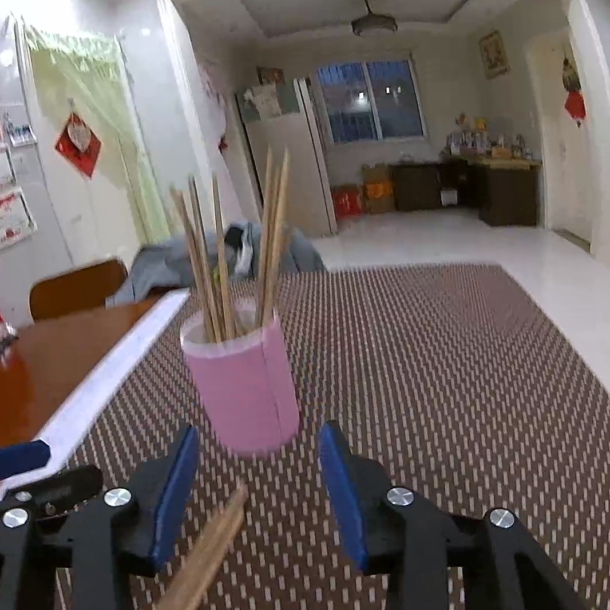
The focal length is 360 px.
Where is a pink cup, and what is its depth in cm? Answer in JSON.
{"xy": [243, 379], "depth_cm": 23.9}
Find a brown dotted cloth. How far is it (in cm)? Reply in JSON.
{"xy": [443, 373], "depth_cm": 29.8}
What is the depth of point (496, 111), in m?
2.624
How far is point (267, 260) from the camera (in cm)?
22.5
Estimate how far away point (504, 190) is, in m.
2.578
